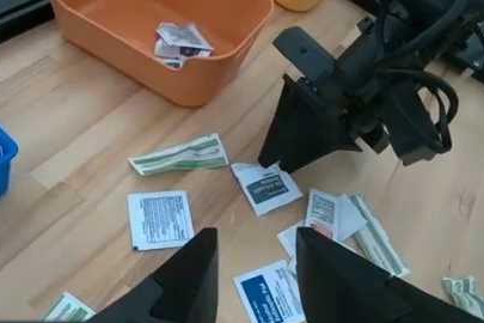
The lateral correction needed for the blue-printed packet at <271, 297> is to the right.
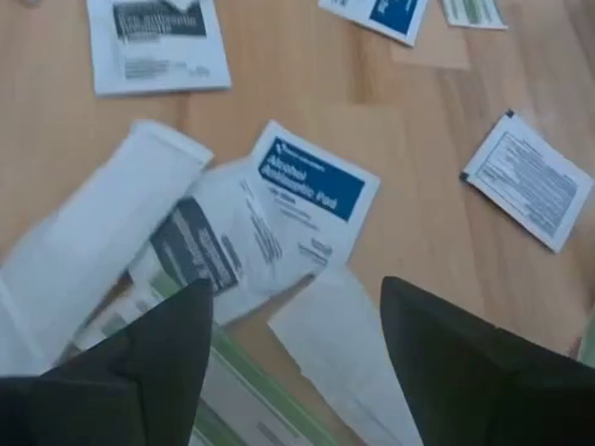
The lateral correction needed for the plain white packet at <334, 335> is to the right.
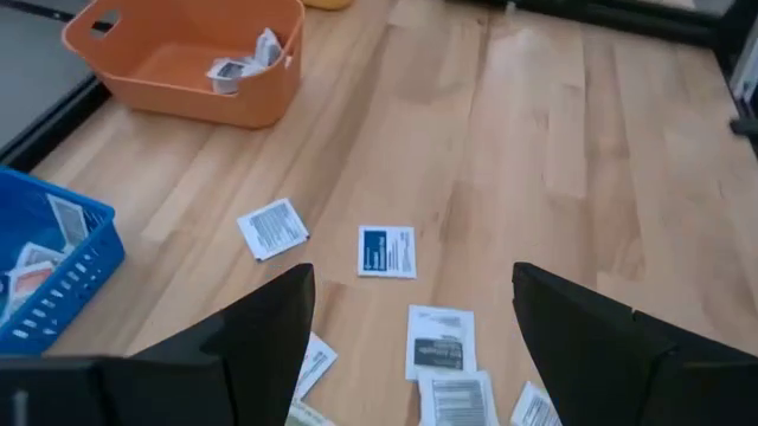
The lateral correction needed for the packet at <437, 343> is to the right.
